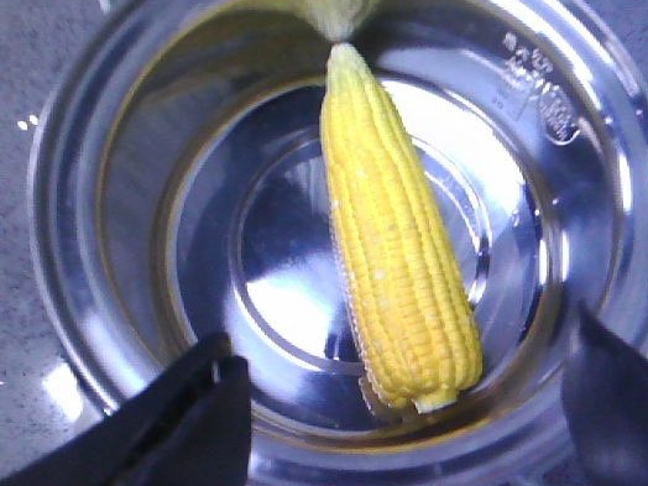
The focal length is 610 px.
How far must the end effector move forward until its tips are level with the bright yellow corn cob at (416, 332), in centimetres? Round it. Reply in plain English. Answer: The along-axis distance from the fingertips to the bright yellow corn cob at (416, 332) works out to 12 cm.
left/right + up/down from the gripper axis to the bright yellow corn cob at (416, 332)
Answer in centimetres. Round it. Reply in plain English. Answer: Aligning the claw with the bright yellow corn cob at (416, 332) in the gripper's own frame takes 1 cm right and 6 cm down.
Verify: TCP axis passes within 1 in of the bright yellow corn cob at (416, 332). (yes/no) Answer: No
